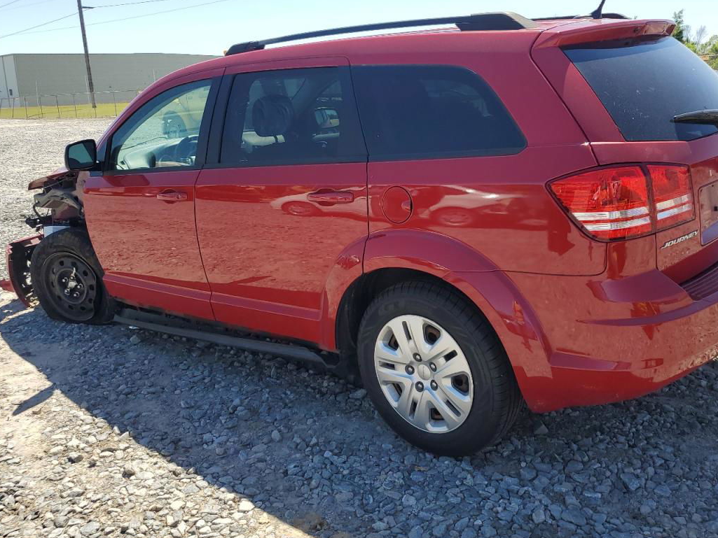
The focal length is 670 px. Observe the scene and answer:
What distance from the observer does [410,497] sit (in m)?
3.02

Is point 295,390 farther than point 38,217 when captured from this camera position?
No

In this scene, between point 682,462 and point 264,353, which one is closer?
point 682,462

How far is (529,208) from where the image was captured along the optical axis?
2654 millimetres

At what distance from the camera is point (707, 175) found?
9.13 ft

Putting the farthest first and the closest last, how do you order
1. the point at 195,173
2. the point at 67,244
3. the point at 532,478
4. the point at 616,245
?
the point at 67,244 → the point at 195,173 → the point at 532,478 → the point at 616,245

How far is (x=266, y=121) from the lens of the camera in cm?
373

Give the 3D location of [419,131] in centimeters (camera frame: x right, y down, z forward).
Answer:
(28, -63, 305)

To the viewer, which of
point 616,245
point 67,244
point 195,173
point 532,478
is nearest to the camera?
point 616,245

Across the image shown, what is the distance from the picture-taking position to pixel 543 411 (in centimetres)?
292

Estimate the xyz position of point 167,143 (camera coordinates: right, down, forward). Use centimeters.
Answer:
(-124, -82, 439)

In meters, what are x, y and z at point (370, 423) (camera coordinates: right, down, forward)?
(0.07, 0.84, 3.68)

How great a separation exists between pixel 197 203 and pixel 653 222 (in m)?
2.52

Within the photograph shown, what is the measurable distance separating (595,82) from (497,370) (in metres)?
1.28

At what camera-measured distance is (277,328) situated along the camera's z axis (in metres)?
3.84

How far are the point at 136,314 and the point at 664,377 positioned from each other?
3478 mm

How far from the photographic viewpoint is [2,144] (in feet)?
74.2

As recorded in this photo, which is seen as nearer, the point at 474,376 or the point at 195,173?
the point at 474,376

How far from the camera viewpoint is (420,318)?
3095mm

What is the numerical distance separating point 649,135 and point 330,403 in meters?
2.27

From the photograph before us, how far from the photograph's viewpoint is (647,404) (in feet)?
11.7

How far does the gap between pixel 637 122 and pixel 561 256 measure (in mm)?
633

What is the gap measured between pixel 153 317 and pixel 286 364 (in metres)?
1.00
